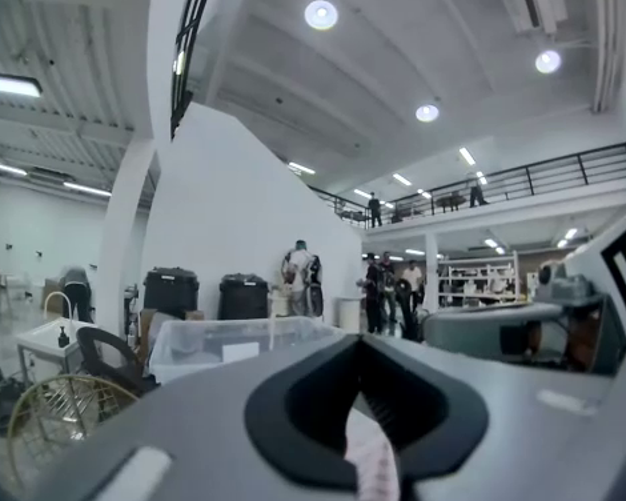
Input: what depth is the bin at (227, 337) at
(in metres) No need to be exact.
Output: 0.8 m.
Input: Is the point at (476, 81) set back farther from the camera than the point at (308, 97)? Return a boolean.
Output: False
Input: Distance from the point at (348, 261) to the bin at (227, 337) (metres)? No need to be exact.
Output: 3.8 m.
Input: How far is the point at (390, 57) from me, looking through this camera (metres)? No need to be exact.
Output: 3.5 m.
